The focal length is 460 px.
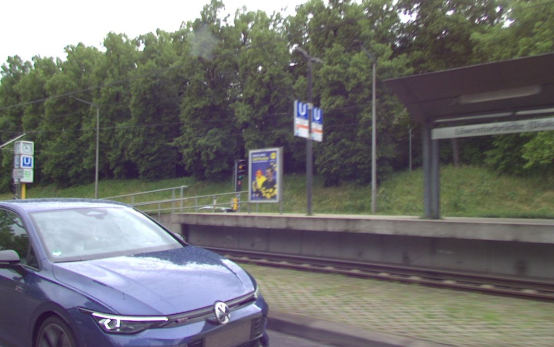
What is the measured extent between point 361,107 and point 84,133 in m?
35.3

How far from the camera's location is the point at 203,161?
40.7 m

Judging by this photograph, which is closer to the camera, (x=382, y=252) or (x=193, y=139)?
(x=382, y=252)

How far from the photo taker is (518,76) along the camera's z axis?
1044 cm

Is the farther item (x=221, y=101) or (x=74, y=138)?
(x=74, y=138)

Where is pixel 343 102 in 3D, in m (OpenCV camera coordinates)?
(4.63, -4.84, 33.34)

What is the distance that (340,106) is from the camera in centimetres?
3315

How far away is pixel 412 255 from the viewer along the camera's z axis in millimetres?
11153

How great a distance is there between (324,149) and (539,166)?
1378 cm

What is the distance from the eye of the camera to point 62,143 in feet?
174

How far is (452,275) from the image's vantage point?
922 centimetres

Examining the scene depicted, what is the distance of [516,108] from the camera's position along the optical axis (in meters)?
11.8

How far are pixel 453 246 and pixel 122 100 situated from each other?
148 feet

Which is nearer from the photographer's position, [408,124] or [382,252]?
[382,252]

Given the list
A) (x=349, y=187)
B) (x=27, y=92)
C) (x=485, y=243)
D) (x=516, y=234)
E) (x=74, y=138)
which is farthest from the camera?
(x=27, y=92)

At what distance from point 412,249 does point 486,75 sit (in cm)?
412

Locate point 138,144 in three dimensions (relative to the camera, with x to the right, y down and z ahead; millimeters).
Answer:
(-14106, -2828, 45748)

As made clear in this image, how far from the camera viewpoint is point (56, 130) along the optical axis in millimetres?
52967

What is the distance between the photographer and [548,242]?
896 cm

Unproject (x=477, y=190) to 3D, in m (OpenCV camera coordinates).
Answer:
(12.25, 1.04, 29.51)

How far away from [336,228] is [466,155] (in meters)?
31.7

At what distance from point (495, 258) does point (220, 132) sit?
33355 millimetres

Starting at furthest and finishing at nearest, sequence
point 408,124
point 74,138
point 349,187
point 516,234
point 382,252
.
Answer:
point 74,138, point 408,124, point 349,187, point 382,252, point 516,234
